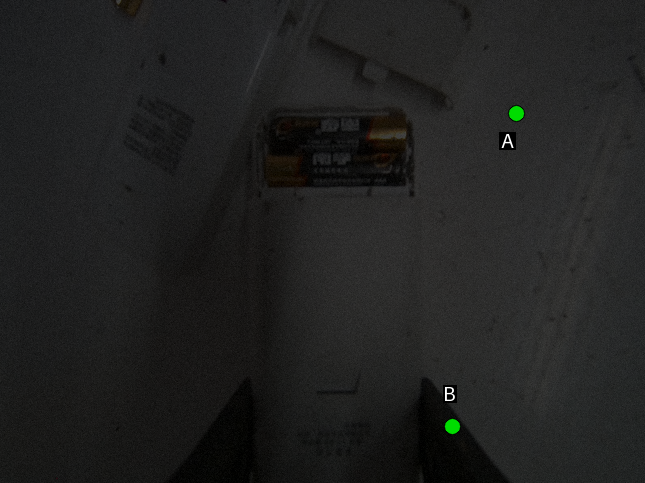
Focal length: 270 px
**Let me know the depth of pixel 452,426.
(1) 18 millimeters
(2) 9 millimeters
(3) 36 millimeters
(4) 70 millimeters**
4

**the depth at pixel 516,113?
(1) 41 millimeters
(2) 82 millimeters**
2

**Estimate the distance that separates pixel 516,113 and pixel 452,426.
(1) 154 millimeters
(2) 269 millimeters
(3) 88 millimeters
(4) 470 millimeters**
3

